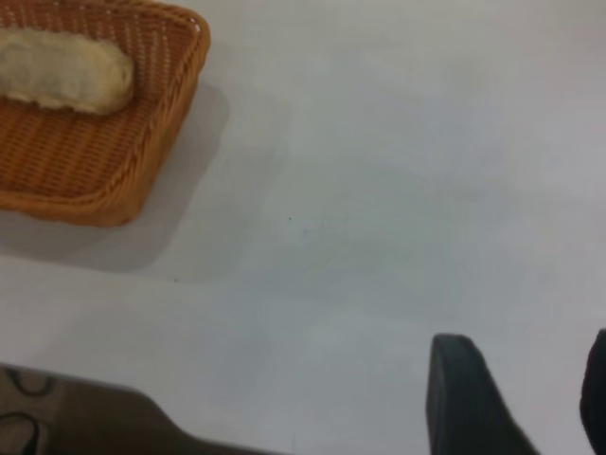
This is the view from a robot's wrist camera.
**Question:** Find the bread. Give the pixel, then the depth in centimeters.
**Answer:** <62, 71>, 48 centimeters

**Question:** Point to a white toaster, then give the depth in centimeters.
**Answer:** This image doesn't seem to have a white toaster in it.

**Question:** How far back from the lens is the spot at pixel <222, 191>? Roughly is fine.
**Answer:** 49 centimeters

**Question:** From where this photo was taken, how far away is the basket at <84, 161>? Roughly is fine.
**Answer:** 49 centimeters

